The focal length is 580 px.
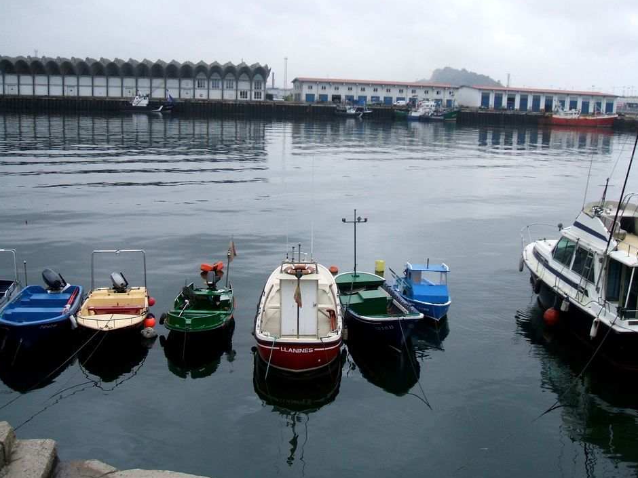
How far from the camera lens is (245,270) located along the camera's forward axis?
857 inches

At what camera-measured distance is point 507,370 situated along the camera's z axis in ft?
49.4

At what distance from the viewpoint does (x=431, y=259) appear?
2372 centimetres

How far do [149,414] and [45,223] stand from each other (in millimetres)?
18460

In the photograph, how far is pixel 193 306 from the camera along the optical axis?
647 inches

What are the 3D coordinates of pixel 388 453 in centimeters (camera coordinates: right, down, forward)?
(138, 424, 1149)

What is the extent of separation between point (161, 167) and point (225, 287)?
98.6ft

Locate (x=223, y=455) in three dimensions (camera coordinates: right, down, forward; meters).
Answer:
(-1.84, 4.19, 11.25)

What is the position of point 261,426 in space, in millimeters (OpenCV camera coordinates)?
(-1216, 3972, 12327)

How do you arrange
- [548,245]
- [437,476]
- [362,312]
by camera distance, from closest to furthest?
[437,476] < [362,312] < [548,245]

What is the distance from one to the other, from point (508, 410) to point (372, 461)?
3795 millimetres

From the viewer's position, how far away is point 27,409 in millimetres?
12643

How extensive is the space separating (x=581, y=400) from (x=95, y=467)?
1081 centimetres

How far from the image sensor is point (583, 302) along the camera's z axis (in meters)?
16.1

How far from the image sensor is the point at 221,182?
4087 cm

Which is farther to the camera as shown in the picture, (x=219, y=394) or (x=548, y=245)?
(x=548, y=245)

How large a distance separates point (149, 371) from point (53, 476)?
5.80 meters

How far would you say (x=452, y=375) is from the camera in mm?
14675

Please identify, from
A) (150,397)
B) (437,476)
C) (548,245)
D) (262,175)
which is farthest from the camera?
(262,175)

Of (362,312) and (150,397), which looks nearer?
(150,397)

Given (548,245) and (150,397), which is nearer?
(150,397)

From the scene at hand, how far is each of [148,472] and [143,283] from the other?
458 inches

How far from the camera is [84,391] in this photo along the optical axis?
13.5m
